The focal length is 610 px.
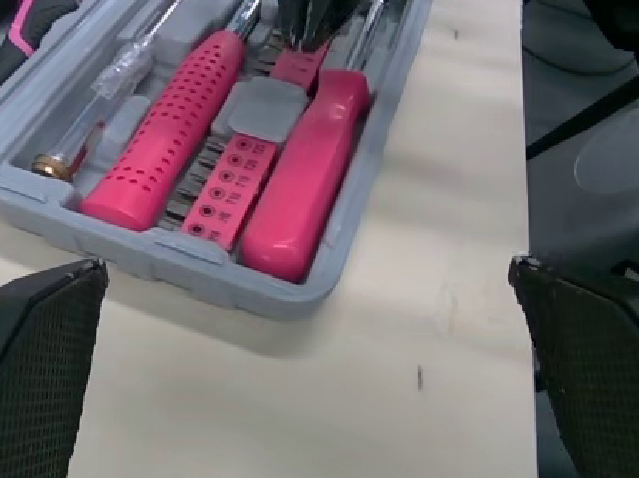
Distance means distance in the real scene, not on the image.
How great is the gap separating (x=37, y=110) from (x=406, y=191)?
133 millimetres

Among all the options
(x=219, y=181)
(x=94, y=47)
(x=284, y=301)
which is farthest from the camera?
(x=94, y=47)

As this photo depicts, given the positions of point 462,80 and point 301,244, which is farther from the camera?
point 462,80

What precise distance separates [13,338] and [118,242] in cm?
10.6

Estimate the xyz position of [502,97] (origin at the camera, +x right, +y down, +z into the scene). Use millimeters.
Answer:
(79, -61, 267)

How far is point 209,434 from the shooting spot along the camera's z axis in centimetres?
16.0

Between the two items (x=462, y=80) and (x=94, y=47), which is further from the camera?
(x=462, y=80)

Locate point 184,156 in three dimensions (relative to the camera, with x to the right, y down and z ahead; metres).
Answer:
(-0.046, -0.028, 0.201)

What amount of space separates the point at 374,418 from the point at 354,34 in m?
0.162

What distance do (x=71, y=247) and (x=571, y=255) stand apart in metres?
0.296

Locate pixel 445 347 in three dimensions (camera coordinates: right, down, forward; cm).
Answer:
(3.8, 3.3, 19.0)

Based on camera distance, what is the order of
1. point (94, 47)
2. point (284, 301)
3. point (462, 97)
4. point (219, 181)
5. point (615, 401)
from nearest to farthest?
point (615, 401) → point (284, 301) → point (219, 181) → point (94, 47) → point (462, 97)

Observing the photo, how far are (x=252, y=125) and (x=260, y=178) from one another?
0.023m

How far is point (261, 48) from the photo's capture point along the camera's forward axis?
244 millimetres

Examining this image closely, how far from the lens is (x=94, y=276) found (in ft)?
0.313

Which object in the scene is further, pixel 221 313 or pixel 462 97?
pixel 462 97

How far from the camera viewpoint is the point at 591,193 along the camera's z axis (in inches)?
14.15

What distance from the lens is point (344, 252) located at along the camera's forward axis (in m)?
0.185

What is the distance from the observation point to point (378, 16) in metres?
0.269

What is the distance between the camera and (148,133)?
198 millimetres

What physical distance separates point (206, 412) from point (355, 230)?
72 millimetres

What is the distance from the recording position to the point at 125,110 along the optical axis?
0.689 ft

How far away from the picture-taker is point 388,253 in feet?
0.684
